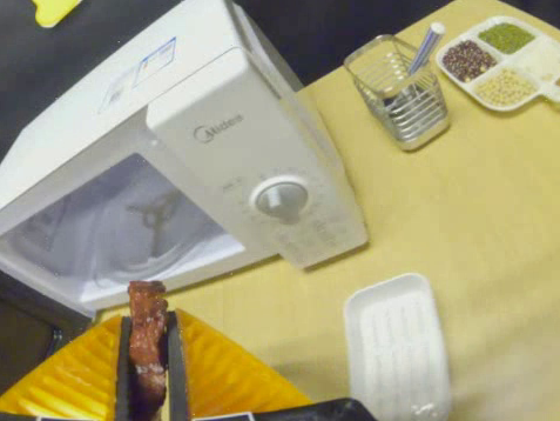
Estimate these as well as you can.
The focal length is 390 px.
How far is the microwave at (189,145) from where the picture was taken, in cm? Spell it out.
Twenty-four centimetres.
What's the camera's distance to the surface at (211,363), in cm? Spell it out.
Eleven centimetres.
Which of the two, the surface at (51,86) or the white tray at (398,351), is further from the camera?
The surface at (51,86).
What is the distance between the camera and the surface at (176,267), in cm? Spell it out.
Forty-four centimetres.
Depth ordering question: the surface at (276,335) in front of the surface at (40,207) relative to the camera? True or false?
False.
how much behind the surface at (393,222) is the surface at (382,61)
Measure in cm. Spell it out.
Seven centimetres.
